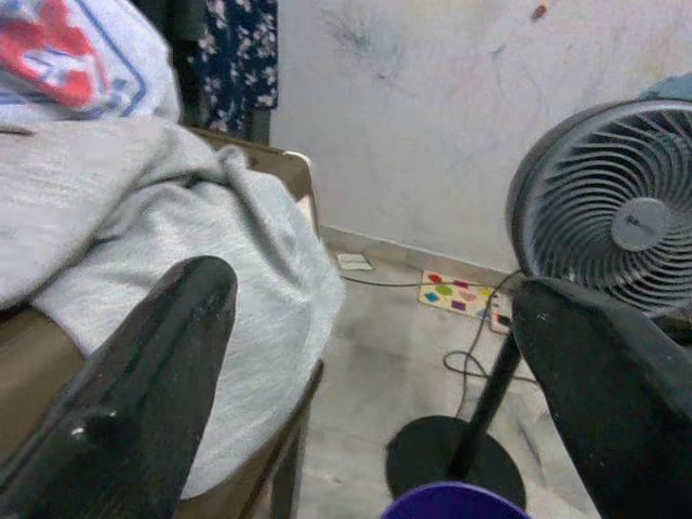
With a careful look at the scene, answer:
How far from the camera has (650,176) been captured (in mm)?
477

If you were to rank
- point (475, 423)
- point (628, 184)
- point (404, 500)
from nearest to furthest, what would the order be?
point (628, 184) → point (404, 500) → point (475, 423)

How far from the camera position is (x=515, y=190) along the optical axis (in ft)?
1.72

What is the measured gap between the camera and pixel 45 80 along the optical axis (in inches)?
10.16

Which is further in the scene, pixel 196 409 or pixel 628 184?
pixel 628 184

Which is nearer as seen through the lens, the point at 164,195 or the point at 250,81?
the point at 164,195

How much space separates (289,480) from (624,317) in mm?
737

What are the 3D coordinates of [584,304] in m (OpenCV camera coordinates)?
(0.043, 0.008, 0.080)

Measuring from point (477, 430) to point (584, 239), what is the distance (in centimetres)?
47.2

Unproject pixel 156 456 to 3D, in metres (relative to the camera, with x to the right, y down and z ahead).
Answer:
(-0.029, 0.029, 0.066)

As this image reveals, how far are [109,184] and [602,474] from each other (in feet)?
0.74

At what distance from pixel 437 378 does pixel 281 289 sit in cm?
98.4

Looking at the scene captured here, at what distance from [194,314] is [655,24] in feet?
4.77

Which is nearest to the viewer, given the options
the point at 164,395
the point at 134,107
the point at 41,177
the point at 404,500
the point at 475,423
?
the point at 164,395

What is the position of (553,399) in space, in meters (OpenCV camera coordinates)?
(0.041, 0.028, 0.089)

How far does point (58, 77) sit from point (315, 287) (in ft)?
0.68

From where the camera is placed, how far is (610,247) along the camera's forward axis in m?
0.51

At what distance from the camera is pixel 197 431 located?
0.09 metres

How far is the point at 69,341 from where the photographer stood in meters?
0.18

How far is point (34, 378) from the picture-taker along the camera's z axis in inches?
6.74

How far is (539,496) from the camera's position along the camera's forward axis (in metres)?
0.92

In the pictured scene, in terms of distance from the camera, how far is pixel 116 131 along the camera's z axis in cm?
24.3

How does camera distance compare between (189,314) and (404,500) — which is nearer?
(189,314)
